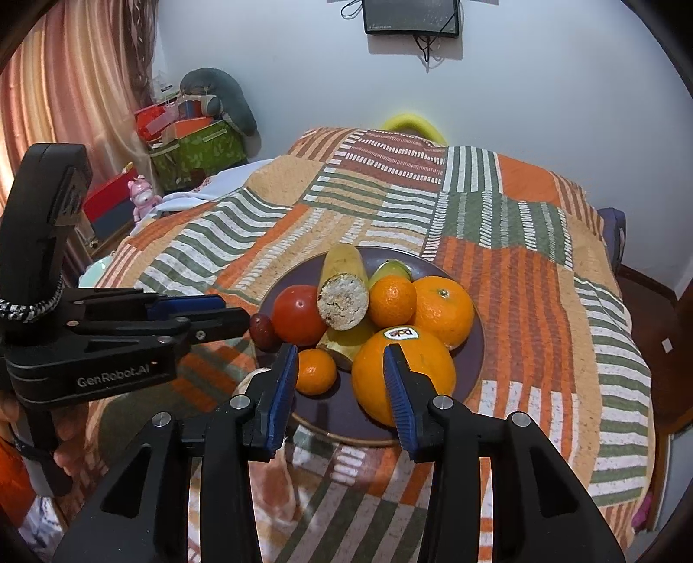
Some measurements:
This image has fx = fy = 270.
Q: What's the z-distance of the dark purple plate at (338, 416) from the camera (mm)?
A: Maybe 169mm.
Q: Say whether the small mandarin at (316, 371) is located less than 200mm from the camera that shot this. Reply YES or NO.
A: YES.
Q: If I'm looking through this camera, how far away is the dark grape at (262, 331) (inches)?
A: The depth is 7.6in.
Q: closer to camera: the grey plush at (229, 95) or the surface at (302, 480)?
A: It looks like the surface at (302, 480) is nearer.
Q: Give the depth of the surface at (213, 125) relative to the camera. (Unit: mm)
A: Looks like 1173mm.
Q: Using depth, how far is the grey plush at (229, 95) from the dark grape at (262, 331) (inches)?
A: Approximately 59.4in.
